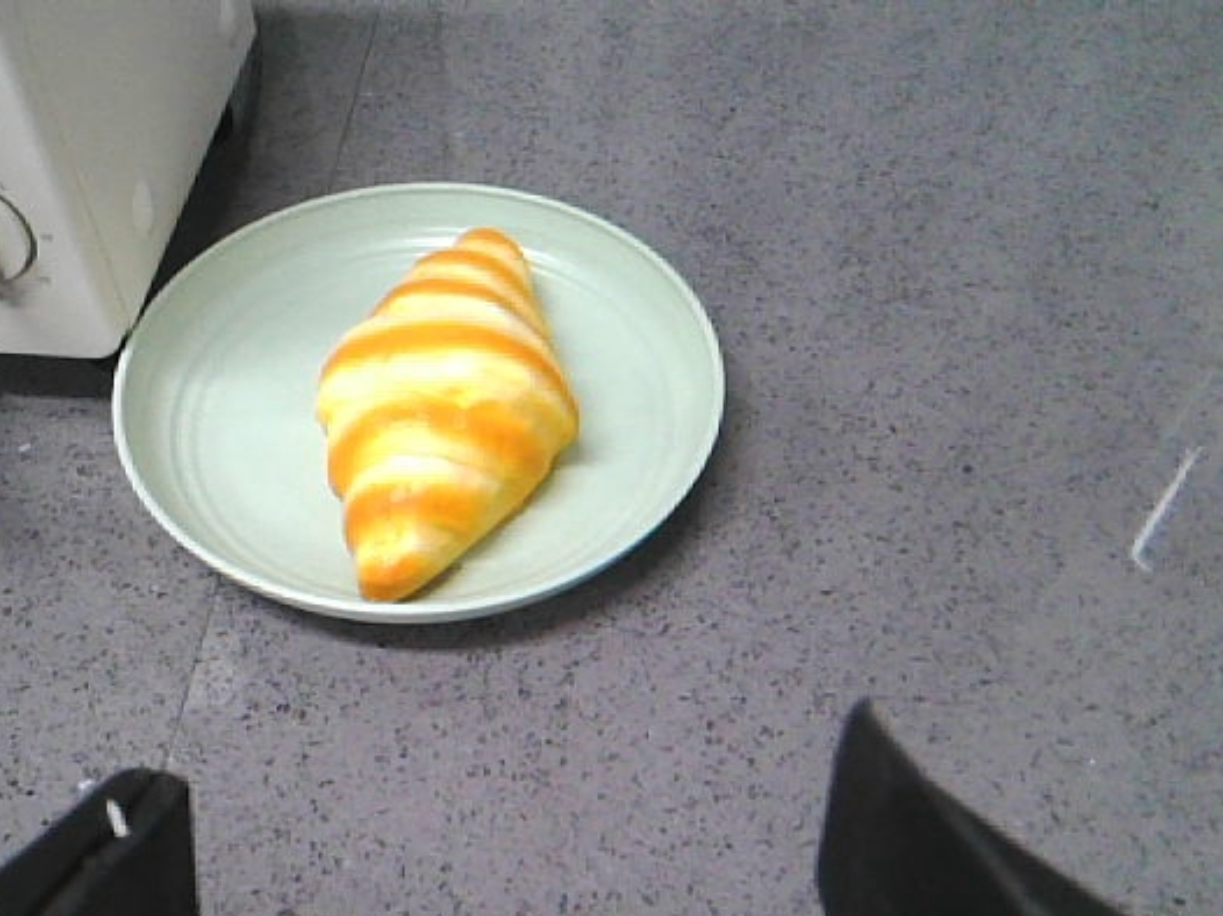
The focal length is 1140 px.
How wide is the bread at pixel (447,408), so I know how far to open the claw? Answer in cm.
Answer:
7.5 centimeters
